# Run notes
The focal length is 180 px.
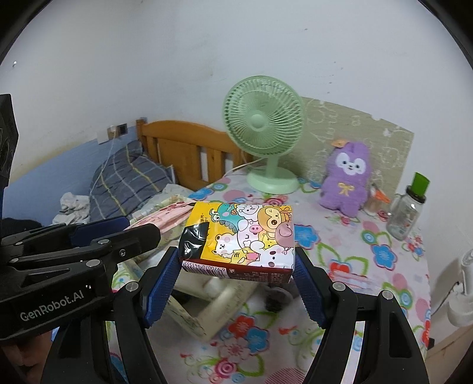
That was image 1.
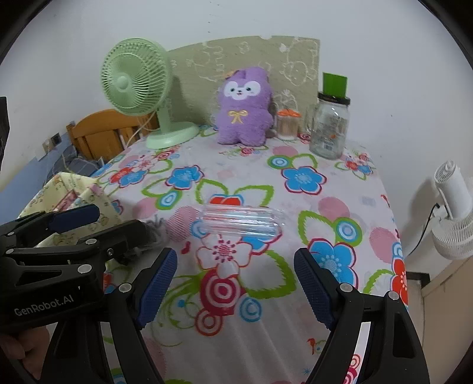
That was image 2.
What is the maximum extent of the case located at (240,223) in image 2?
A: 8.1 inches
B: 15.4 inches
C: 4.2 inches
C

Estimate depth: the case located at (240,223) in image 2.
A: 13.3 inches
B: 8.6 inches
B

